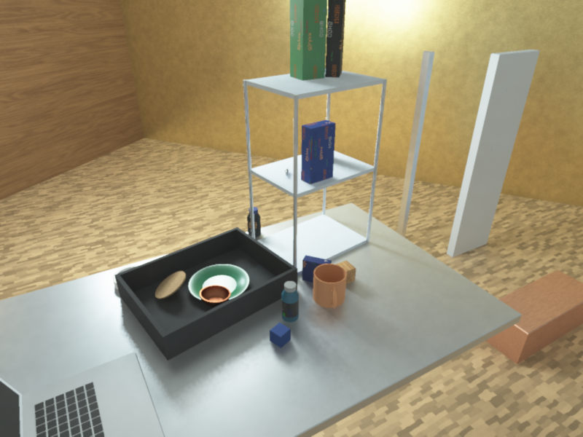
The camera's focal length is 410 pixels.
dist point (x=221, y=306) to the bottle at pixel (x=290, y=302)? No need to be exact. About 0.17 meters
what depth is the coaster at pixel (x=170, y=285) at
No need to be exact. About 1.15 meters
So is the bottle at pixel (x=290, y=302) further from the camera than 0.7 meters, would you say? Yes
Determine whether the plate at pixel (x=220, y=277) is positioned at a distance of less than 0.5 meters from the camera. No
Is it more than 5.1 meters from the camera to point (x=486, y=115)? No
